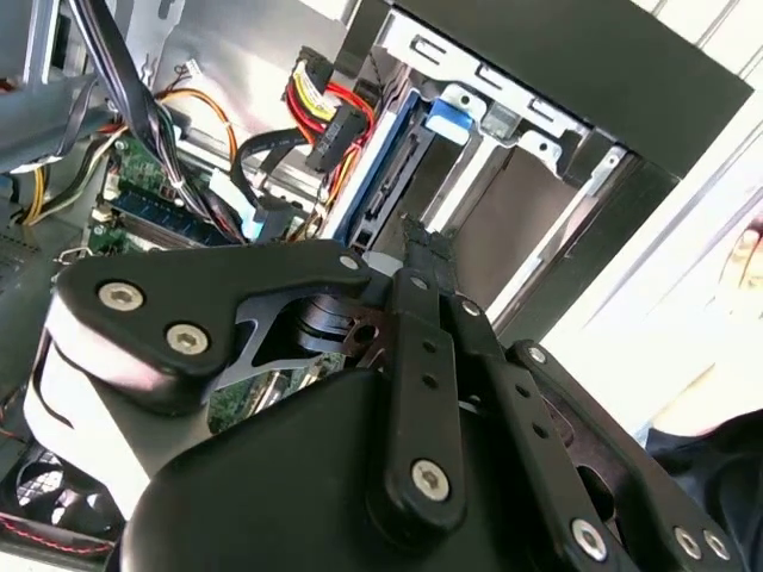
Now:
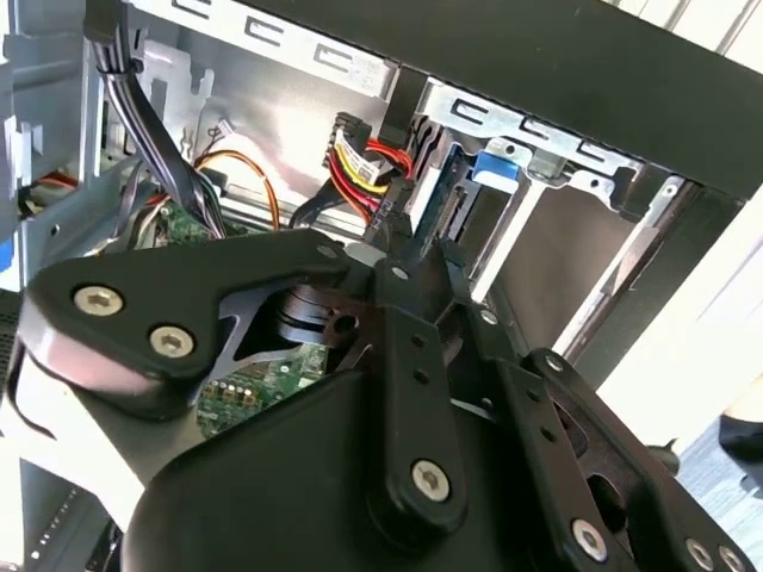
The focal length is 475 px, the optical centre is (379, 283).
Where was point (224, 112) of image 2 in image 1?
[194, 50]
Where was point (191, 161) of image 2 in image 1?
[151, 89]
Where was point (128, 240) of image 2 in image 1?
[78, 169]
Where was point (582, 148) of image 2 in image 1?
[533, 105]
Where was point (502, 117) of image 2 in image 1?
[459, 60]
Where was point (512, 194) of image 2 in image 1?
[463, 147]
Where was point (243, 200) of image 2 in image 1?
[205, 147]
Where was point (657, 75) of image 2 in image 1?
[609, 38]
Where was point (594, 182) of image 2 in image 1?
[542, 146]
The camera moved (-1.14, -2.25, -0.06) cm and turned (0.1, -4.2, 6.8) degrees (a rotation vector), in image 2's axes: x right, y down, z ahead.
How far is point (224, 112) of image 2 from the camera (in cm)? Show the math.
Match in image 1: (194, 50)
Lens distortion: small
Without the rotation = (194, 50) rotated by (-0.1, 4.2, -6.8) degrees = (208, 78)
Shift in y = 78 - 112 = -34 px
Pixels from centre = 78 - 283 = -205 px
Depth = (focal length · move down - pixels from centre · move ahead) / shift = (475 · (-2.25) - (-205) · (-0.06)) / (-34) = (-1068.75 - 12.3) / (-34) = -1081.05 / (-34) = 31.8 cm
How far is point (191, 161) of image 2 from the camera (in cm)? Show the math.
Match in image 1: (151, 89)
Lens distortion: small
Without the rotation = (151, 89) rotated by (-0.1, 4.2, -6.8) degrees = (172, 122)
Shift in y = 122 - 161 = -39 px
Pixels from centre = 122 - 283 = -161 px
Depth = (focal length · move down - pixels from centre · move ahead) / shift = (475 · (-2.25) - (-161) · (-0.06)) / (-39) = (-1068.75 - 9.66) / (-39) = -1078.41 / (-39) = 27.7 cm
